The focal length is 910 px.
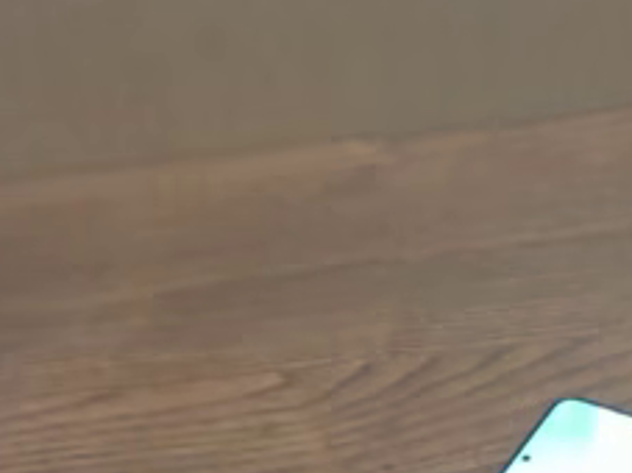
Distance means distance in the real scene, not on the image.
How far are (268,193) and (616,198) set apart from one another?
0.22 metres

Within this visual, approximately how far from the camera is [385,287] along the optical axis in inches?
18.19

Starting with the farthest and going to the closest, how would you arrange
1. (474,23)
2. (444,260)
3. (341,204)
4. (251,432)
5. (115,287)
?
(474,23), (341,204), (115,287), (444,260), (251,432)

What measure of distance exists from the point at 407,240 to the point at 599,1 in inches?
8.65

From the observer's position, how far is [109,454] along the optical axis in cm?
39.7

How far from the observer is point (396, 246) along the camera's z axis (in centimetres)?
49.6

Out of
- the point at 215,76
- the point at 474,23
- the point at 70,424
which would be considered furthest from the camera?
the point at 215,76

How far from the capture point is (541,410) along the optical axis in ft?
1.17

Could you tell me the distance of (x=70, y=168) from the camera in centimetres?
67.9

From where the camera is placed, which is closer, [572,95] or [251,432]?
[251,432]

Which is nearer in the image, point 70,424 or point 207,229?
point 70,424

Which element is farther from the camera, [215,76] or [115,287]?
[215,76]

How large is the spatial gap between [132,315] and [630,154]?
30.3cm

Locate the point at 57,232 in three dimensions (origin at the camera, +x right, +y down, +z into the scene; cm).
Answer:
(-15.2, -0.3, 59.3)

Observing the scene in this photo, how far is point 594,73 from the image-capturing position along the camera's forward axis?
59.5 cm

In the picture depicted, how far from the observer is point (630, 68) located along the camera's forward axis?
590 mm

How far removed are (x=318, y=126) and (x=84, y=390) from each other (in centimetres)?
26.9

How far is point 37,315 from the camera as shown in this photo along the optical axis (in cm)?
50.9

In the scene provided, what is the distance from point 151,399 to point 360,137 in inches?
10.84

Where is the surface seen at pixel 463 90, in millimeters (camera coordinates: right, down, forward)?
(101, -100, 614)

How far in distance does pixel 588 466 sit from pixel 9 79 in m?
0.49

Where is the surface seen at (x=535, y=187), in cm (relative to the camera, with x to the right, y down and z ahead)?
(13.0, -2.9, 52.3)

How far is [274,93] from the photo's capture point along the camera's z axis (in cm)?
63.3
